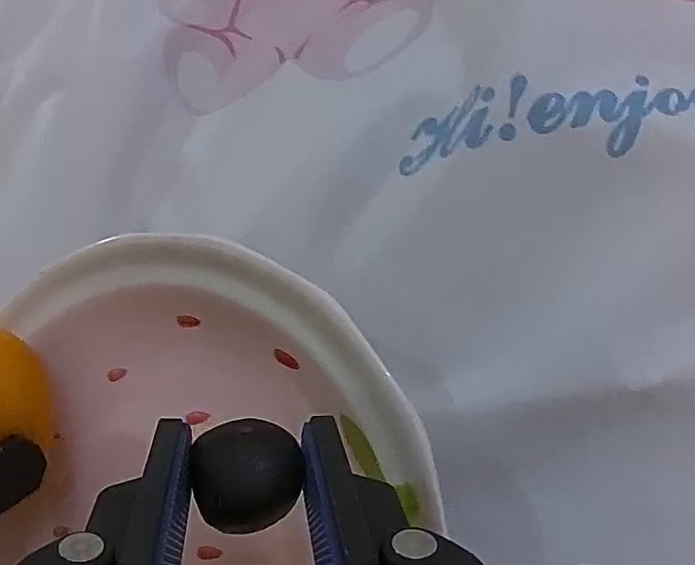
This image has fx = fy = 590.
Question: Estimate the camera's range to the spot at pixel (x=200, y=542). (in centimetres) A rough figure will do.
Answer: 16 centimetres

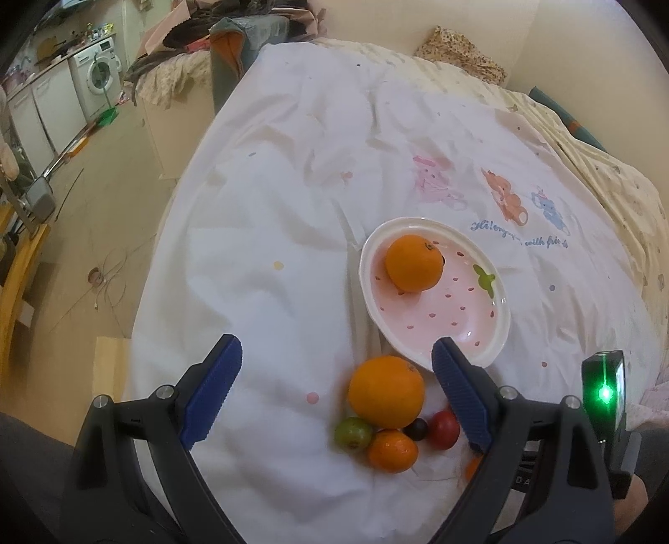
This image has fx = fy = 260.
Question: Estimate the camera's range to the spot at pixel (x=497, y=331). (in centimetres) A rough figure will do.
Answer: 25 centimetres

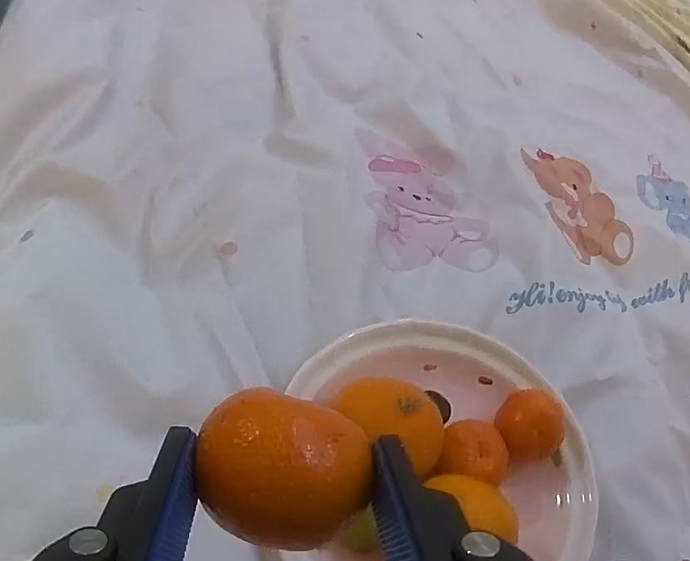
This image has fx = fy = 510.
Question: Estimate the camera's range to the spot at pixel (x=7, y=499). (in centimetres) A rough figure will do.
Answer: 19 centimetres

